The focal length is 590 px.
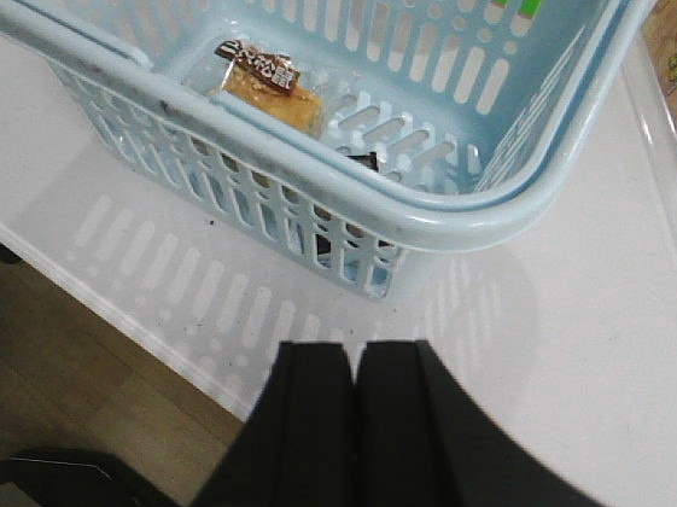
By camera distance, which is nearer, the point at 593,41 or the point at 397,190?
the point at 397,190

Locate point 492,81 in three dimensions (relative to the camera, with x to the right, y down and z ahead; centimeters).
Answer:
(11.3, -12.6, 43.0)

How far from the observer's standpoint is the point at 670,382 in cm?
39.5

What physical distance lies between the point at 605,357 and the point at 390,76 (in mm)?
256

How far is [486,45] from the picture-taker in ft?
1.29

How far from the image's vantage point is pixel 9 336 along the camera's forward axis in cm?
120.7

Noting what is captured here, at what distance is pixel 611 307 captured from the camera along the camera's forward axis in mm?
415

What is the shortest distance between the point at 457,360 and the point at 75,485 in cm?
96.2

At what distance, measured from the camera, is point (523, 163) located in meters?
0.24

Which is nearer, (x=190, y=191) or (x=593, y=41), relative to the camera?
(x=593, y=41)

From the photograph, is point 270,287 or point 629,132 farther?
point 629,132

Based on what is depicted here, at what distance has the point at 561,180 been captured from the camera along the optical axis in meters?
0.23

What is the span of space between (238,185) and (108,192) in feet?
0.46

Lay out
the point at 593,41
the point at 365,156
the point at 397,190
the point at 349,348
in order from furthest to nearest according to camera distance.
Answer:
the point at 365,156, the point at 349,348, the point at 593,41, the point at 397,190

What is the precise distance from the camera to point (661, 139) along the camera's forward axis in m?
0.48

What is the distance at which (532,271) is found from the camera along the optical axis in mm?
424

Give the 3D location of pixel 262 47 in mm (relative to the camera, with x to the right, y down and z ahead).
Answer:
(-63, -169, 484)

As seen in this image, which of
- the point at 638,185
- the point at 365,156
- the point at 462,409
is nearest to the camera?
the point at 462,409

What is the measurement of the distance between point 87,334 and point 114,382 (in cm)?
11.5

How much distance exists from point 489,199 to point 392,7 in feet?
0.78

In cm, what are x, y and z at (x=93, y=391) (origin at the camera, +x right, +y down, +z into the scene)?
(-47.5, 26.7, 118.0)

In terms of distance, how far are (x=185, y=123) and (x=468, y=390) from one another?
0.812 feet

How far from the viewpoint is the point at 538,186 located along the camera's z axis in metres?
0.23
